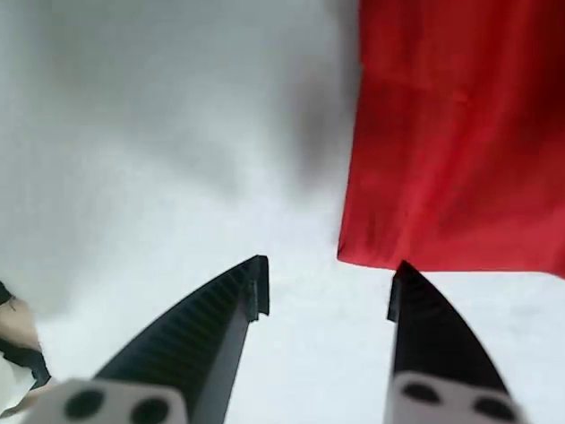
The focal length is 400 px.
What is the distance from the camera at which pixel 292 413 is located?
190mm

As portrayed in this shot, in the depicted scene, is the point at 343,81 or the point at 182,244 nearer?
the point at 343,81

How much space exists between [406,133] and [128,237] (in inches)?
4.18

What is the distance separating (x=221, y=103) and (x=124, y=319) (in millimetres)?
106

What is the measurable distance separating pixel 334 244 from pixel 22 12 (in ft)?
0.396

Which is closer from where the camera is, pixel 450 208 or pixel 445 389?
pixel 445 389

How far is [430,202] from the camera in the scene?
0.130 meters

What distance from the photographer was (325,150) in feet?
0.418

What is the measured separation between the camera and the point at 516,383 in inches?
6.35

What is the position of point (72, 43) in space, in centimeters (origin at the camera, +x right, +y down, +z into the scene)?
(-6.3, -5.0, 12.2)

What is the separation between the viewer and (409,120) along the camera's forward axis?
0.119m

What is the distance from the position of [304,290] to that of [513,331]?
0.259ft

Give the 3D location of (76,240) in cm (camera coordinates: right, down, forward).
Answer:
(-7.9, 1.1, 15.8)

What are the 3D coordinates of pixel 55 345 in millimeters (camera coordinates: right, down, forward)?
(-105, 62, 189)

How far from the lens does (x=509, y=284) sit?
0.140 m

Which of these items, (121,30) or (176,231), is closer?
(121,30)

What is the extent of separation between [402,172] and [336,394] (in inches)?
4.27

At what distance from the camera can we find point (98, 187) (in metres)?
0.145

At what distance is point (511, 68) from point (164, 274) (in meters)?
0.136

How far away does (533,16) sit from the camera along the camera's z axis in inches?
4.03

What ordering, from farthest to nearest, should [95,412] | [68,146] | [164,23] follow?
[68,146], [164,23], [95,412]

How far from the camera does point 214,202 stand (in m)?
0.142

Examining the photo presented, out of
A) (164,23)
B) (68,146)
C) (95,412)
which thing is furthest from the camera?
(68,146)
